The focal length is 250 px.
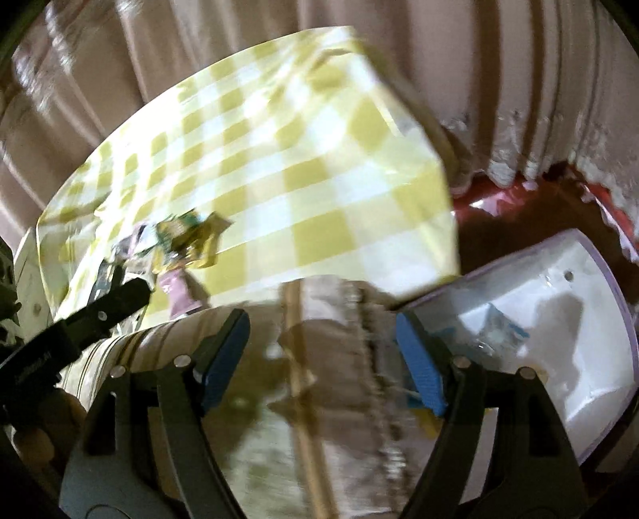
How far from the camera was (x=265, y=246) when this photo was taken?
25.2 centimetres

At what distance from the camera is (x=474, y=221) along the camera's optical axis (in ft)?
3.109

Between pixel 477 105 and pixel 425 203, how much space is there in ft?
2.152

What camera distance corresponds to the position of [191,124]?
46.5cm

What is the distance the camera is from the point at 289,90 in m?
0.352

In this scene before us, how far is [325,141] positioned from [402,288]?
22.8cm

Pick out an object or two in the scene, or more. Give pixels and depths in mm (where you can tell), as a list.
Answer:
- red floor (519,208): 901 mm
- white bin (559,319)
- bluish packet (499,335)

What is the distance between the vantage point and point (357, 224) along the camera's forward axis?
237mm

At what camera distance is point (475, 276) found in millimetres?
199

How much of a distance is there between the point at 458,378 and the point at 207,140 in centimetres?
56.1

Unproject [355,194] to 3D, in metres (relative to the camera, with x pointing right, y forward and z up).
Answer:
(0.036, 0.259, 0.063)

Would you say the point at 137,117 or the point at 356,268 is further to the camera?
the point at 137,117

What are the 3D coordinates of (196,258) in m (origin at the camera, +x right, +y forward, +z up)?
(-0.147, 0.262, -0.008)

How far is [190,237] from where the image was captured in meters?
0.266

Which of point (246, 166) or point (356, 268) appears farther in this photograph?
point (246, 166)

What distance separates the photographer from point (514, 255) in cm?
19.7

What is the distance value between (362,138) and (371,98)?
52 millimetres

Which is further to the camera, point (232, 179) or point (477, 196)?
point (477, 196)
